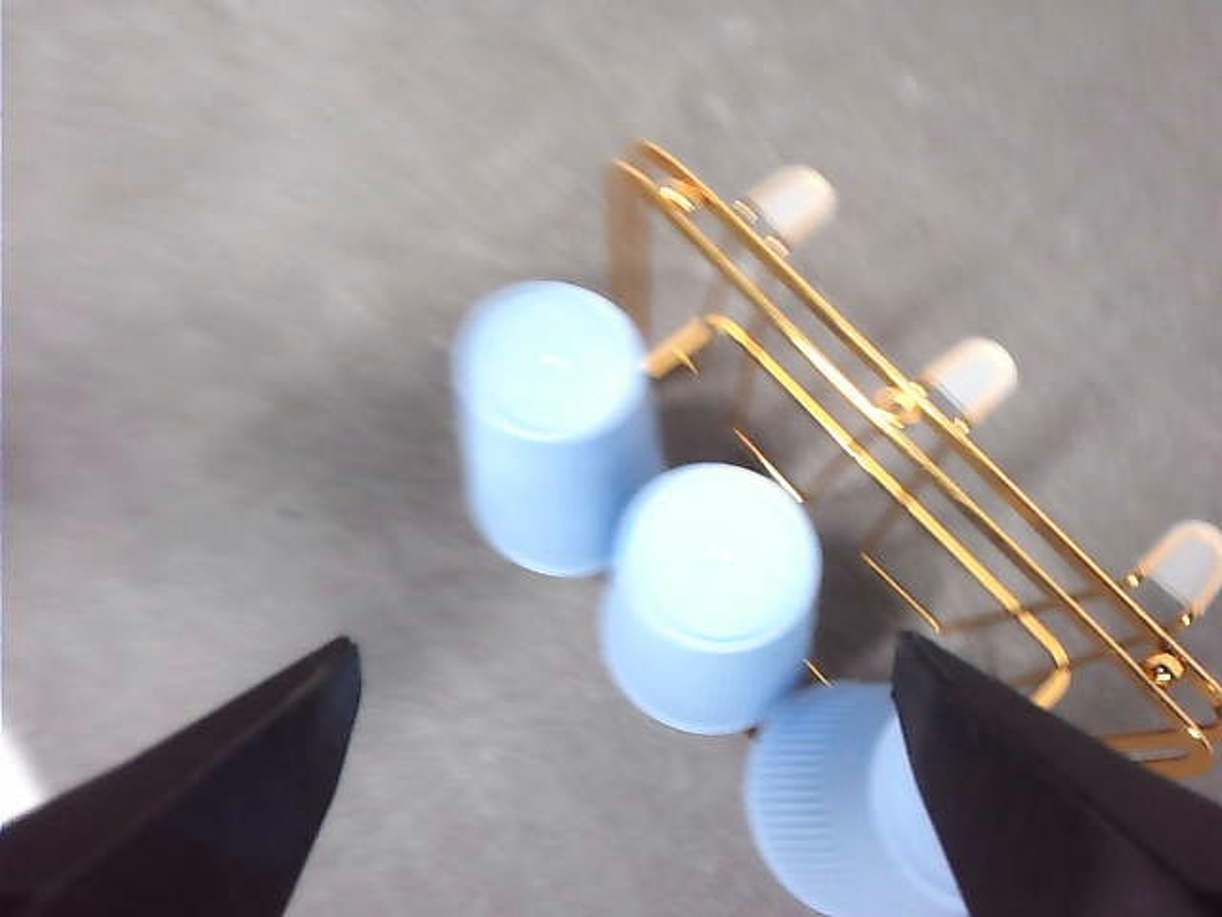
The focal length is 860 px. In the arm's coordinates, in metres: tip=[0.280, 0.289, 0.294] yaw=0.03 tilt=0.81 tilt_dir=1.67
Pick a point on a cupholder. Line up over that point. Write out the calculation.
Cupholder: at (898, 499)
Going straight down, the gripper lands at: (665, 791)
Offset right in the picture ≈ 0.112 m
Offset up in the picture ≈ 0.128 m
Picture right, in the arm's axes = (cos(yaw), sin(yaw)) = (cos(0.03), sin(0.03)) = (1.000, 0.030)
Picture up, in the arm's axes = (-sin(yaw), cos(yaw)) = (-0.030, 1.000)
Move = offset right × picture right + offset up × picture up = 0.112 × (1.000, 0.030) + 0.128 × (-0.030, 1.000) = (0.108, 0.131) m
New position = tip + move = (0.280, 0.289) + (0.108, 0.131) = (0.388, 0.420) m
Length of the move = √(0.108² + 0.131²) = 0.170 m
Already lined up (within 0.02 m)? 0.170 ≥ 0.02, so no
